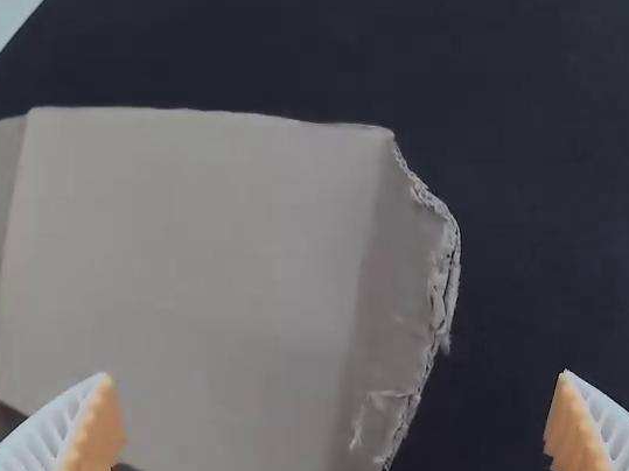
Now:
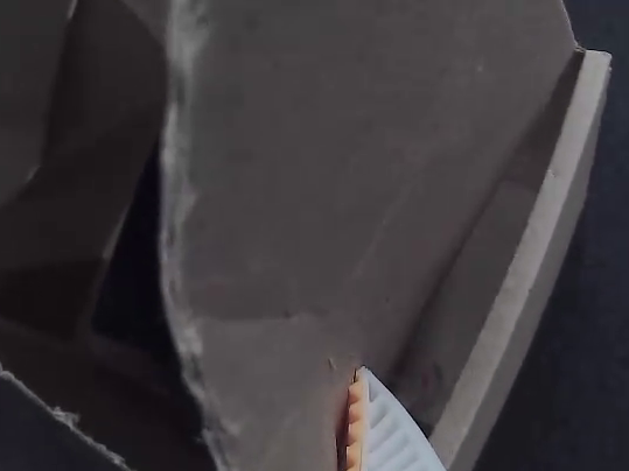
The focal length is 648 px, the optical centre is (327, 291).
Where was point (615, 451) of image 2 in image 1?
out of view
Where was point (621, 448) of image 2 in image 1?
out of view
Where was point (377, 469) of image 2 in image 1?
out of view
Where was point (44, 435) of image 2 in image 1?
out of view
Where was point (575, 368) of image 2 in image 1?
out of view
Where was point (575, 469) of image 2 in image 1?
out of view
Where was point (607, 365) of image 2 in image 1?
out of view
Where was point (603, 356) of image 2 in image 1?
out of view
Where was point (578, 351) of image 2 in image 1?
out of view
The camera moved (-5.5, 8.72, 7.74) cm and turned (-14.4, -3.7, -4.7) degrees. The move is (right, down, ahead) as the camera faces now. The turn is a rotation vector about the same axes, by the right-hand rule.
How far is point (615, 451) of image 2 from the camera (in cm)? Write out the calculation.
Match in image 1: out of view, so can't triangulate
Estimated depth ≈ 18.1 cm
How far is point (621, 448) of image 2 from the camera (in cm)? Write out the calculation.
Match in image 1: out of view, so can't triangulate
Estimated depth ≈ 18.1 cm
